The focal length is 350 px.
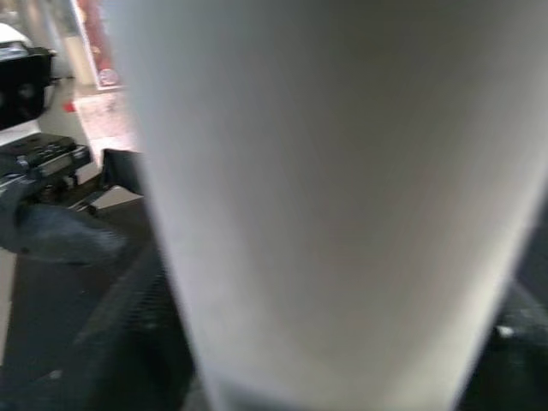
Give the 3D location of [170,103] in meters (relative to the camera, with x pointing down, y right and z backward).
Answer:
(-0.013, -0.014, -0.046)

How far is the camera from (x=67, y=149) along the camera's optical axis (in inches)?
8.15

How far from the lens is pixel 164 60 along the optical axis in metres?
0.044

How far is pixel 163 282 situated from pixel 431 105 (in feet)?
0.175

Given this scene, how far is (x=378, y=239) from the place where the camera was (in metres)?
0.052

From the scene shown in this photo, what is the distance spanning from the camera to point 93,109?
643 millimetres

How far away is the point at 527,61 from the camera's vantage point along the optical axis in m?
0.043

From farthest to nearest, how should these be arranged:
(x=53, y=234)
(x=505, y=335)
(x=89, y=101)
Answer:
(x=89, y=101) → (x=53, y=234) → (x=505, y=335)

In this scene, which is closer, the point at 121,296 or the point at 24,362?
the point at 121,296

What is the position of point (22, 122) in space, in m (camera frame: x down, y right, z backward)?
(-0.046, -0.143, -0.196)

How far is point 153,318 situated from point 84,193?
0.622ft

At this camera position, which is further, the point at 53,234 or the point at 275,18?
the point at 53,234

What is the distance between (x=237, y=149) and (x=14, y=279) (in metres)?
0.313

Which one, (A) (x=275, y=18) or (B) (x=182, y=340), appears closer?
(A) (x=275, y=18)

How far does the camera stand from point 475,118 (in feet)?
0.147

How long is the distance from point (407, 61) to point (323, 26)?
0.011 meters

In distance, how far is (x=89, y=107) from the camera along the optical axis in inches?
25.21

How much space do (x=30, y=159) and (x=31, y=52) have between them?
5.8cm

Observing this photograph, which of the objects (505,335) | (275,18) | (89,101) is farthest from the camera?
(89,101)

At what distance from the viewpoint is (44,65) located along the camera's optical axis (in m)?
0.193

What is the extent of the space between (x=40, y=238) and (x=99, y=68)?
58.7cm

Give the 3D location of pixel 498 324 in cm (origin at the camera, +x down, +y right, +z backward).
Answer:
(2.2, 4.1, -6.2)

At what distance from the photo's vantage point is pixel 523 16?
4.0 centimetres
